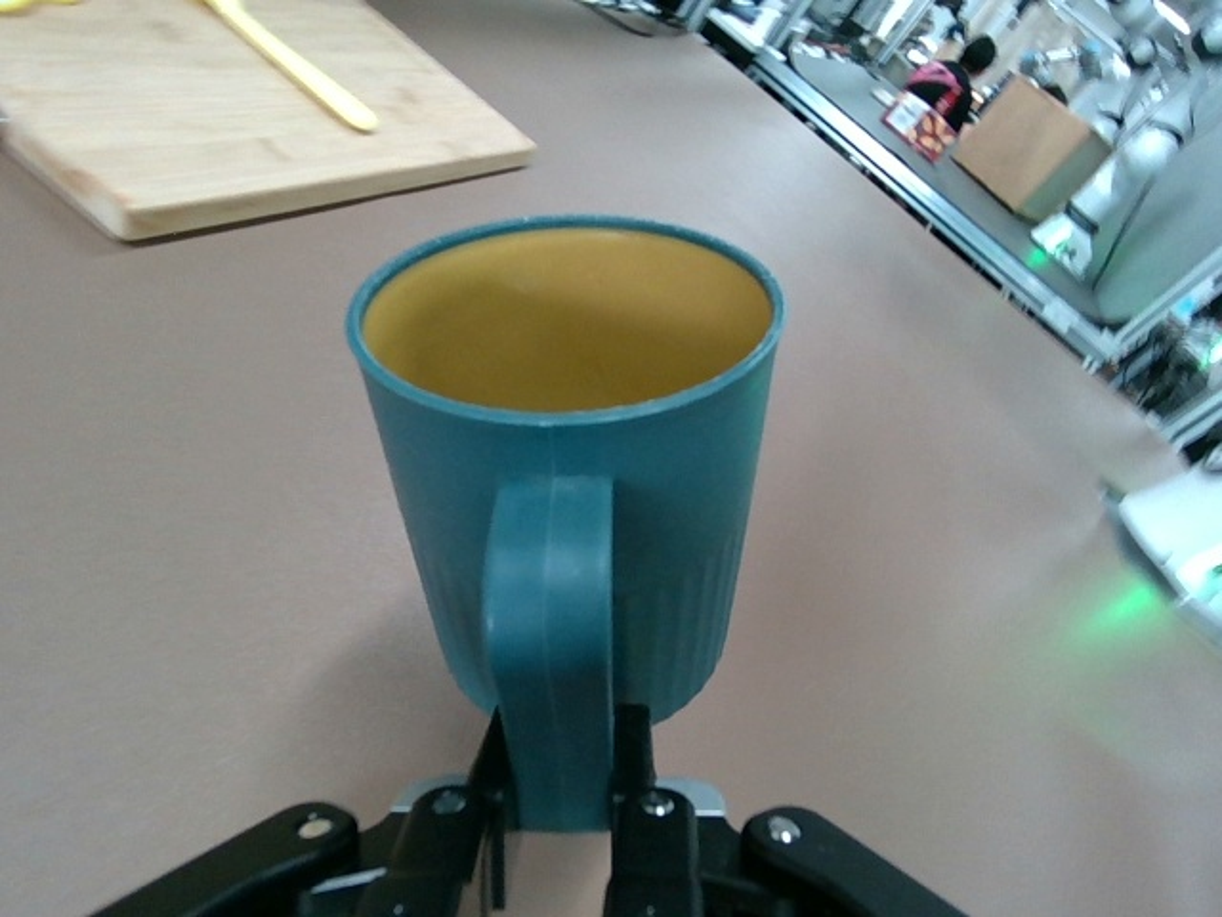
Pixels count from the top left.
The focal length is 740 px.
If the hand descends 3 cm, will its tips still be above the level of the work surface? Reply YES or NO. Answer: YES
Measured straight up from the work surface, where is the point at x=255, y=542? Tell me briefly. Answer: Its height is 0.0 cm.
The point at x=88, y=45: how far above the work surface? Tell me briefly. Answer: Its height is 1.6 cm.
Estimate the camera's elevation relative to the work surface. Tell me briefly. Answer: It's 21.5 cm up.
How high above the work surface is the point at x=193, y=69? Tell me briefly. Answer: Its height is 1.6 cm.
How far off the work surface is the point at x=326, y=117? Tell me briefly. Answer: Its height is 1.7 cm.
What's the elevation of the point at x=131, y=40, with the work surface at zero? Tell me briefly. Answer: Its height is 1.6 cm.
